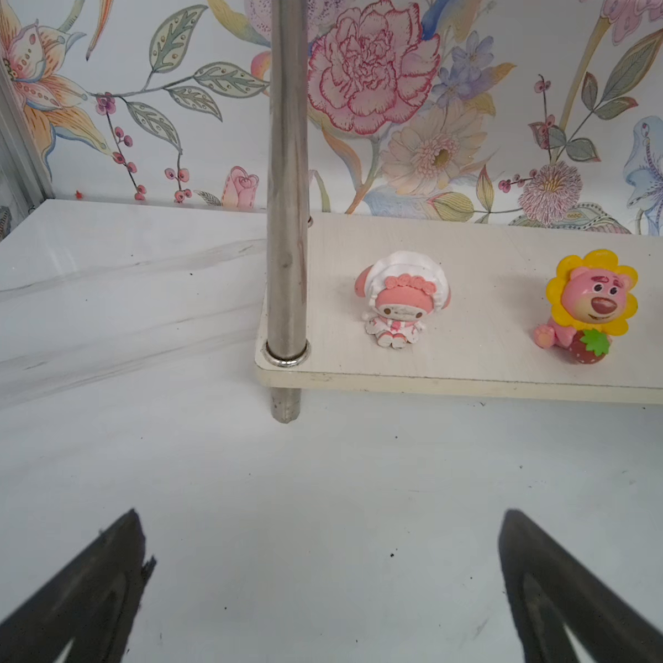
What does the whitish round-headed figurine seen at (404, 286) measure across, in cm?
6.0 cm

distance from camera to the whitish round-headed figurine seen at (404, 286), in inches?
8.6 in

